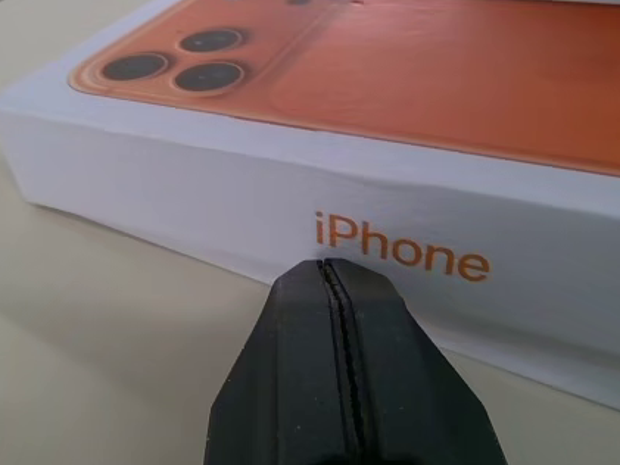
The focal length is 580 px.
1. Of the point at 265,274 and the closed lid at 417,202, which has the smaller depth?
That's the closed lid at 417,202.
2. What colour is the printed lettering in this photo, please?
The lettering is orange.
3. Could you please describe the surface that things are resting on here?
It is a plain, pale beige surface.
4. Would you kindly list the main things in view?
An iPhone box and dark gripper jaws
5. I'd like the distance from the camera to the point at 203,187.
About 10.3 centimeters from the camera.
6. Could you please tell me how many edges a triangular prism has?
Nine edges
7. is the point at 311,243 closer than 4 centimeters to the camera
No.
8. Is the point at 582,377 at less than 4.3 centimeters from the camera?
No.
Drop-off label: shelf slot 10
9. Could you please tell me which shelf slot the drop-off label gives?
The label gives shelf slot 10.
